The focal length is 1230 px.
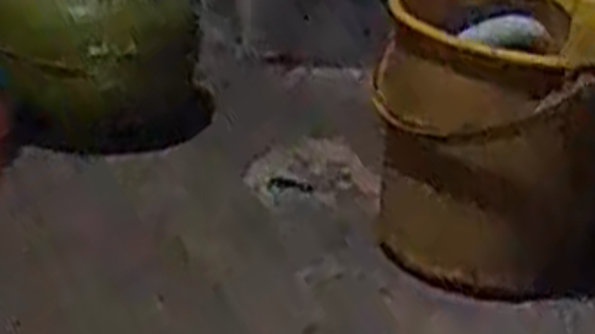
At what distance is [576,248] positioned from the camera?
1253mm

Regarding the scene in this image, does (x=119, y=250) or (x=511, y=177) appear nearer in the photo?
(x=511, y=177)

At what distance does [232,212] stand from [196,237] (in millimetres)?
46

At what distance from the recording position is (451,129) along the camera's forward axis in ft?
3.840

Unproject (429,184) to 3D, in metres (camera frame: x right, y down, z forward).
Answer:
(0.129, 0.017, 1.195)

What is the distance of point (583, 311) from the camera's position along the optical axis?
1.213 metres

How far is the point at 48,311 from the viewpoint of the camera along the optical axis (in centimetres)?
141.2

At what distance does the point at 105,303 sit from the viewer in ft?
4.338

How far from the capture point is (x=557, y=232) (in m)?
1.232

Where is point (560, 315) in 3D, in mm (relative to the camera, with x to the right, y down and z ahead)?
(264, 149, 1220)

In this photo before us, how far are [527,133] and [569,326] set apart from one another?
0.204 meters

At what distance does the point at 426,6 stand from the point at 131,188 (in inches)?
13.73

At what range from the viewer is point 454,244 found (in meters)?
1.209

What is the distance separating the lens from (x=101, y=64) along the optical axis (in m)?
1.299

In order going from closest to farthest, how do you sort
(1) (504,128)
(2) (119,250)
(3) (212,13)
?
(1) (504,128), (2) (119,250), (3) (212,13)

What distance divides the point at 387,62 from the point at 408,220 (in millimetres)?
156

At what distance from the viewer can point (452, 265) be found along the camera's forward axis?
121.6cm

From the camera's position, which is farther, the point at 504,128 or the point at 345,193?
the point at 345,193

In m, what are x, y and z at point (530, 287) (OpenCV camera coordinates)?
(0.238, 0.123, 1.246)

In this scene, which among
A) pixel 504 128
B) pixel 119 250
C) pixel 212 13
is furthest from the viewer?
pixel 212 13

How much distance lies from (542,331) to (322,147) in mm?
333

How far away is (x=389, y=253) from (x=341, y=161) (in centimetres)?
19.6

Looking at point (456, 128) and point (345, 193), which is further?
point (345, 193)
